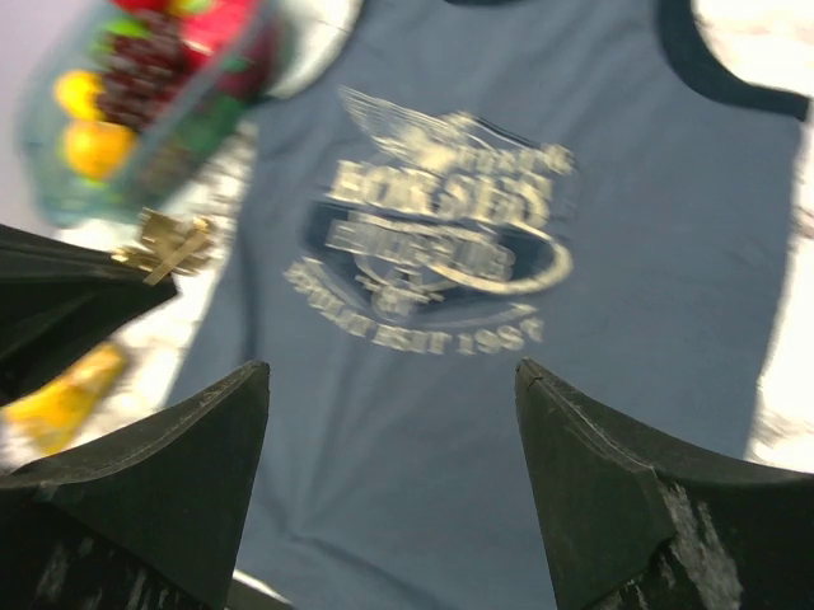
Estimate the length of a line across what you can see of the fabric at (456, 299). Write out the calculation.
True span ~ 44.5 cm
Opposite edges: (227, 267), (767, 343)
Span in the image = sqrt((767 - 227)**2 + (343 - 267)**2) = 545 px
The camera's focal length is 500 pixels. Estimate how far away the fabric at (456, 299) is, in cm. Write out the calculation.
Depth = focal length * true span / span in the image = 500 * 44.5 / 545 = 40.8 cm
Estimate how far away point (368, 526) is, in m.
0.38
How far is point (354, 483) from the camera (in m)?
0.39
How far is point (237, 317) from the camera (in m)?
0.47
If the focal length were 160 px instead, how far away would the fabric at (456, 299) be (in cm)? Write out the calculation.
Depth = focal length * true span / span in the image = 160 * 44.5 / 545 = 13.1 cm
